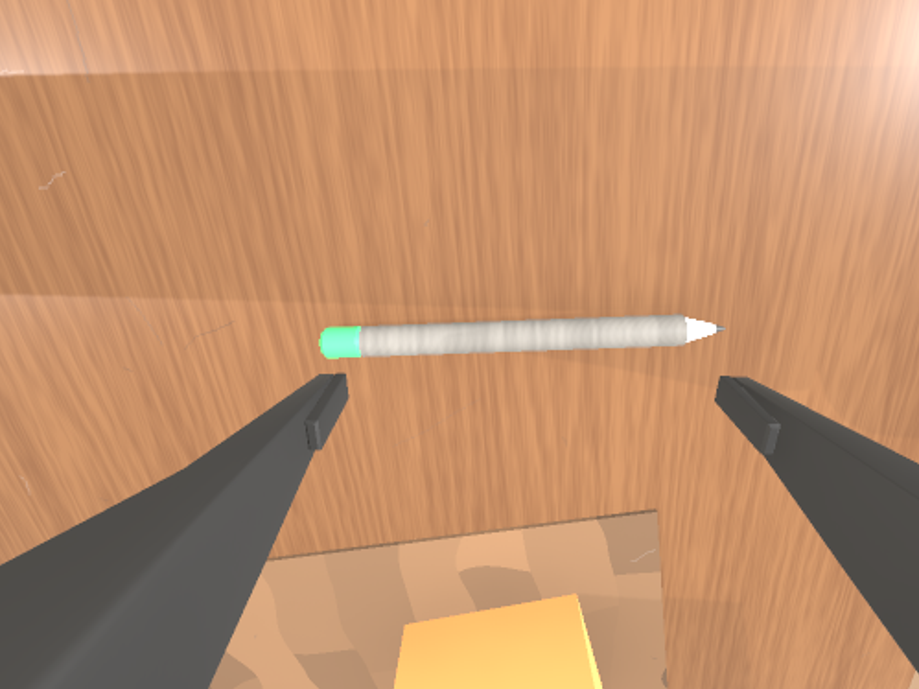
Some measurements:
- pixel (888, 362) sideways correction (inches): 4.0 to the right
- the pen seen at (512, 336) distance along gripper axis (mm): 21
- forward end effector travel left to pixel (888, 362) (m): 0.028
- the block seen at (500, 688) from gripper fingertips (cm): 10.3
